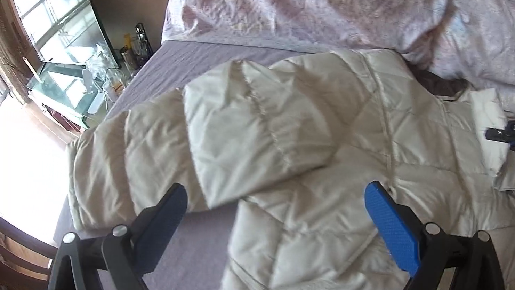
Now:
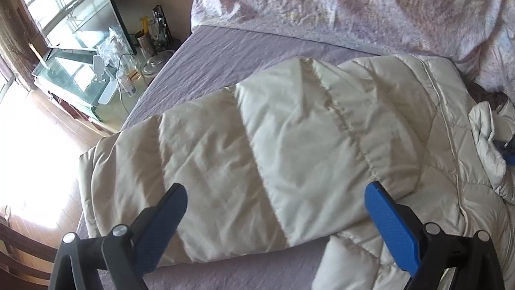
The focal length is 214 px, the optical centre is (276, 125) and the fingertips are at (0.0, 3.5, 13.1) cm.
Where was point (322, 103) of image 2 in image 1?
[242, 94]
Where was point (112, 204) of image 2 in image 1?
[87, 177]
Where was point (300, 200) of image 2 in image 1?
[216, 168]
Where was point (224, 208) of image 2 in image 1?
[161, 175]
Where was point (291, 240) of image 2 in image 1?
[209, 202]
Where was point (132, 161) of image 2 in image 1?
[104, 144]
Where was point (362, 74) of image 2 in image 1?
[287, 69]
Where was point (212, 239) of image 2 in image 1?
[152, 198]
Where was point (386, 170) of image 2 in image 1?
[291, 145]
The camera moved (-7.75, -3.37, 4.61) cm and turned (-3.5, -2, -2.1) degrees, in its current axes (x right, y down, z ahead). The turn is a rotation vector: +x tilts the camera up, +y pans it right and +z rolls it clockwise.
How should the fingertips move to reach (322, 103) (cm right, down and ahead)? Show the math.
In image 1: (242, 94)
Lens distortion: small
Without the rotation = (242, 94) rotated by (3.5, 2, 2.1) degrees = (251, 80)
Shift in x = 251 − 322 = -71 px
Pixels from centre = 251 − 276 = -25 px
Depth = (focal length × move right − pixels from centre × move ahead) ÷ shift = (214 × (-7.75) − (-25) × 4.61) ÷ (-71) = (-1658.5 − (-115.25)) ÷ (-71) = -1543.25 ÷ (-71) = 21.7 cm
Right of the camera = (x − centre x) × depth ÷ focal length = (322 − 276) × 21.7 ÷ 214 = 4.7 cm
Down from the camera = (y − centre y) × depth ÷ focal length = (103 − 125) × 21.7 ÷ 214 = -2.2 cm
From the fingertips = (right, down, depth) − fingertips = (4.7, -2.2, 21.7) − (0.0, 3.5, 13.1) = (4.7, -5.7, 8.6) cm
Would closing now pinch that exact spot? no
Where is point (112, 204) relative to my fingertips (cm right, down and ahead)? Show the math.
In image 1: (87, 177)
Lens distortion: too large to triangulate
Depth ≈ 15.9 cm
Right of the camera ≈ -16.7 cm
Down from the camera ≈ 8.0 cm
From the fingertips = (right, down, depth) − fingertips = (-16.7, 8.0, 15.9) − (0.0, 3.5, 13.1) = (-16.7, 4.5, 2.8) cm
Would closing now pinch that exact spot? no
